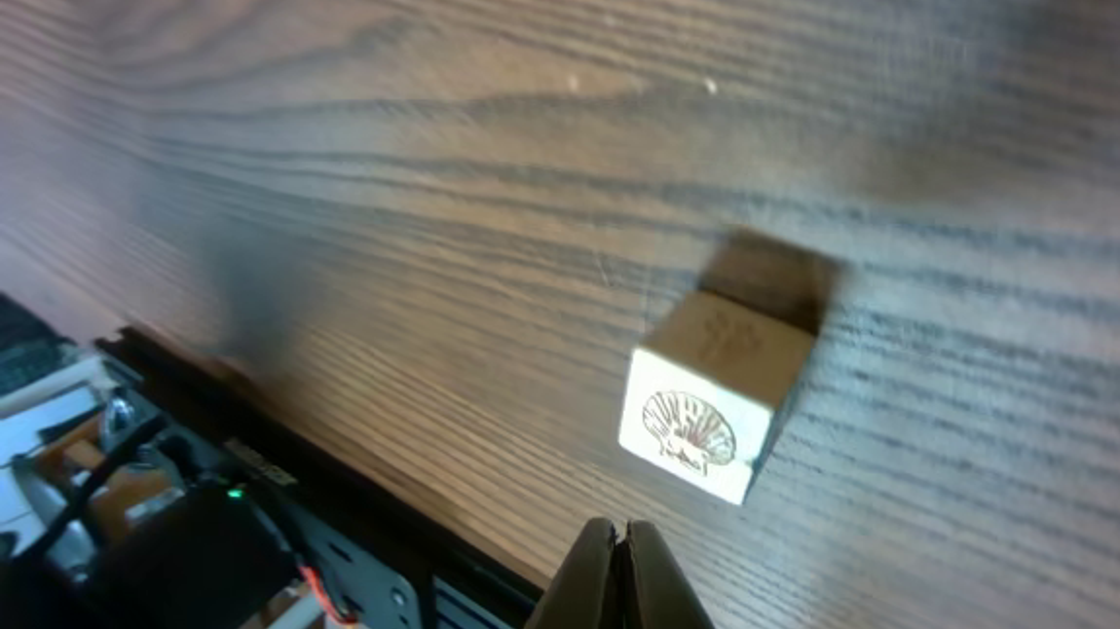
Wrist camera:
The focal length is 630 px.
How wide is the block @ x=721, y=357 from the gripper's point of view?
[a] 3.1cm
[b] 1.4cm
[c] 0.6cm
a
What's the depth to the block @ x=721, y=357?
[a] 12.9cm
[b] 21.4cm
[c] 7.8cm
a
